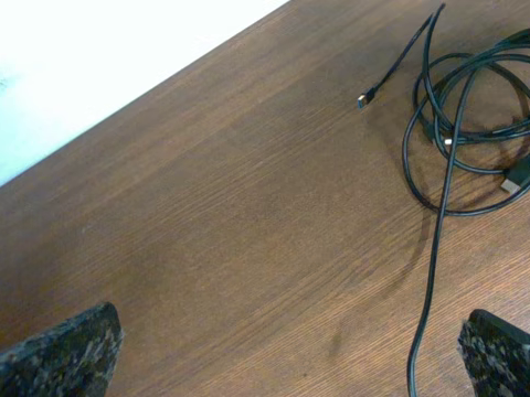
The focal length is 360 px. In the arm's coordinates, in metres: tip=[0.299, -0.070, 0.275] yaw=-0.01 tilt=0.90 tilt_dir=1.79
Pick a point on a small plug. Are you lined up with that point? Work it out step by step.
Small plug: pixel (517, 175)
Where the gripper would land if lowered straight down: (378, 348)
Gap right in the image ~ 0.154 m
Gap up in the image ~ 0.164 m
Image right, in the arm's axes = (cos(yaw), sin(yaw)) = (cos(-0.01), sin(-0.01)) = (1.000, -0.010)
Image up, in the arm's axes = (-sin(yaw), cos(yaw)) = (0.010, 1.000)
Move = gap right * image right + gap up * image up = 0.154 * (1.000, -0.010) + 0.164 * (0.010, 1.000) = (0.156, 0.162) m
Target = tip + move = (0.299, -0.070) + (0.156, 0.162) = (0.455, 0.092) m
Distance to move = sqrt(0.156**2 + 0.162**2) = 0.225 m
Lined up (within 0.02 m)? 0.225 >= 0.02, so no
